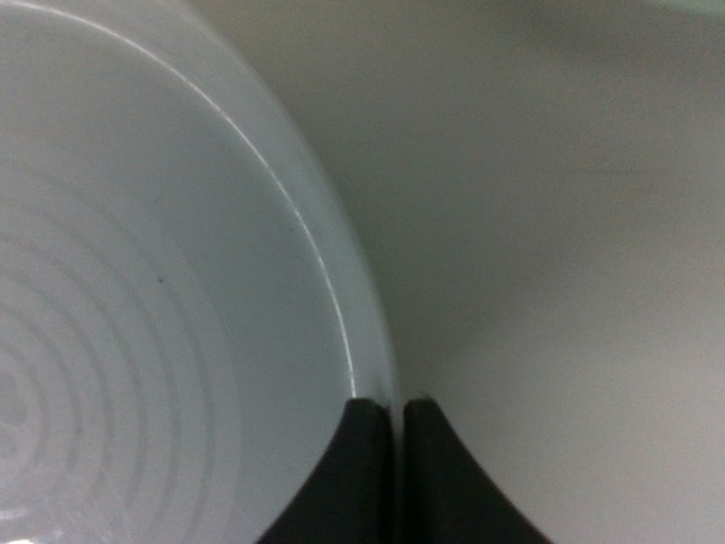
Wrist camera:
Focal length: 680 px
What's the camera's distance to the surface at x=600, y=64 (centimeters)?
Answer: 13.2 centimeters
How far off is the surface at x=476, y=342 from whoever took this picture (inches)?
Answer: 5.7 inches
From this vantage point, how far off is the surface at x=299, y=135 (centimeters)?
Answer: 14.0 centimeters
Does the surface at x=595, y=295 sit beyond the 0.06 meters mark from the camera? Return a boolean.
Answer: true
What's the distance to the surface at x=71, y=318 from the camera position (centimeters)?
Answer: 13.5 centimeters
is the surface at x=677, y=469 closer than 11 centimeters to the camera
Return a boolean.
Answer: false
